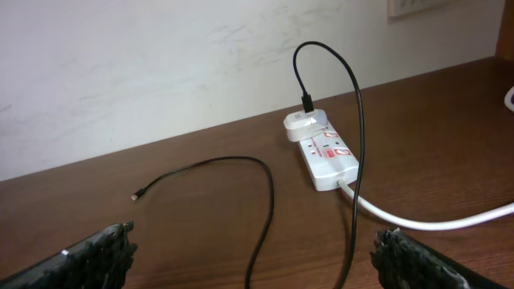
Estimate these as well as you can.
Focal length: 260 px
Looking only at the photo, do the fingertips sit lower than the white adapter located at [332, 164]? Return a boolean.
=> True.
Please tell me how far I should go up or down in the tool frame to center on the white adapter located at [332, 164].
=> Move 102 millimetres down.
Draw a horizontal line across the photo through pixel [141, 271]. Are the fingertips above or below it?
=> In the photo, the fingertips are above pixel [141, 271].
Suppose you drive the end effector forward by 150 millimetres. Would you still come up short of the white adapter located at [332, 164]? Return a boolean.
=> true
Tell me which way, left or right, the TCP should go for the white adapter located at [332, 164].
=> Right, no doubt.
